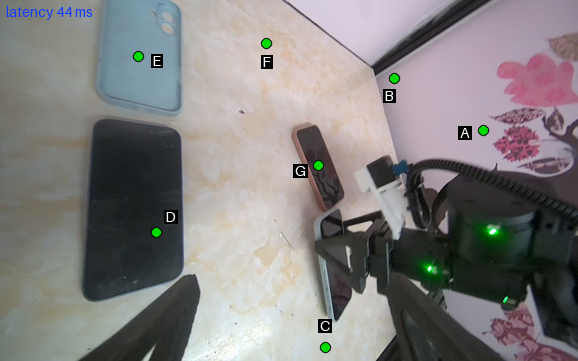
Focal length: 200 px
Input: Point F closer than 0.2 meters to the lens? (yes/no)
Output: no
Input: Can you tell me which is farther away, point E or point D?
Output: point E
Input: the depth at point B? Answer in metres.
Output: roughly 0.765 meters
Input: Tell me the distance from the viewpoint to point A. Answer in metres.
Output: roughly 0.579 meters
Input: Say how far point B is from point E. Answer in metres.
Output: roughly 0.805 meters
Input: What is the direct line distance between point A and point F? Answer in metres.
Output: roughly 0.639 meters
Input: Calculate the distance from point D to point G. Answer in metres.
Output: roughly 0.262 meters
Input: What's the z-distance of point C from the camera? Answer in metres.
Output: roughly 0.296 meters
